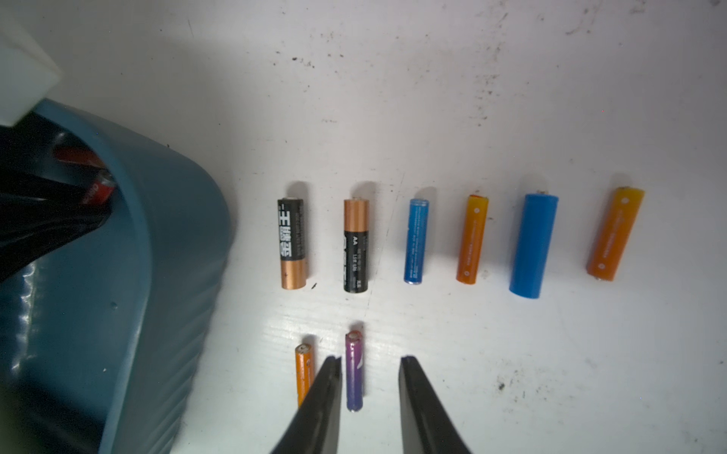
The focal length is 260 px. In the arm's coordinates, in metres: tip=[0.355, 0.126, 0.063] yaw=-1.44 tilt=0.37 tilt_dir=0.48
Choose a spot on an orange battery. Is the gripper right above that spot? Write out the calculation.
Orange battery: pixel (622, 212)
Where the gripper would land: (378, 305)
Offset right in the image: about 0.118 m
Offset up in the image: about 0.054 m
Image right, in the arm's axes = (cos(yaw), sin(yaw)) = (cos(-1.44), sin(-1.44)) = (0.130, -0.991)
Image up, in the arm's axes = (-sin(yaw), cos(yaw)) = (0.991, 0.130)
Move = offset right * image right + offset up * image up = 0.118 * (0.130, -0.991) + 0.054 * (0.991, 0.130) = (0.069, -0.110) m
Goal = tip + move = (0.355, 0.126) + (0.069, -0.110) = (0.424, 0.016) m
Distance to move = sqrt(0.069^2 + (-0.110)^2) = 0.130 m
Lined up (within 0.02 m)? 0.130 >= 0.02, so no
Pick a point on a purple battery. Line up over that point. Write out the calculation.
Purple battery: pixel (354, 338)
Where the gripper would land: (378, 305)
Offset right in the image: about -0.012 m
Offset up in the image: about -0.017 m
Image right, in the arm's axes = (cos(yaw), sin(yaw)) = (cos(-1.44), sin(-1.44)) = (0.130, -0.991)
Image up, in the arm's axes = (-sin(yaw), cos(yaw)) = (0.991, 0.130)
Move = offset right * image right + offset up * image up = -0.012 * (0.130, -0.991) + (-0.017) * (0.991, 0.130) = (-0.018, 0.010) m
Goal = tip + move = (0.355, 0.126) + (-0.018, 0.010) = (0.337, 0.136) m
Distance to move = sqrt((-0.018)^2 + 0.010^2) = 0.021 m
Lined up before moving (within 0.02 m)? 0.021 >= 0.02, so no
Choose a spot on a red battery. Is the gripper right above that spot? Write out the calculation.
Red battery: pixel (97, 196)
Where the gripper would land: (378, 305)
Offset right in the image: about -0.168 m
Offset up in the image: about 0.060 m
Image right, in the arm's axes = (cos(yaw), sin(yaw)) = (cos(-1.44), sin(-1.44)) = (0.130, -0.991)
Image up, in the arm's axes = (-sin(yaw), cos(yaw)) = (0.991, 0.130)
Move = offset right * image right + offset up * image up = -0.168 * (0.130, -0.991) + 0.060 * (0.991, 0.130) = (0.038, 0.174) m
Goal = tip + move = (0.355, 0.126) + (0.038, 0.174) = (0.393, 0.300) m
Distance to move = sqrt(0.038^2 + 0.174^2) = 0.178 m
Lined up (within 0.02 m)? 0.178 >= 0.02, so no
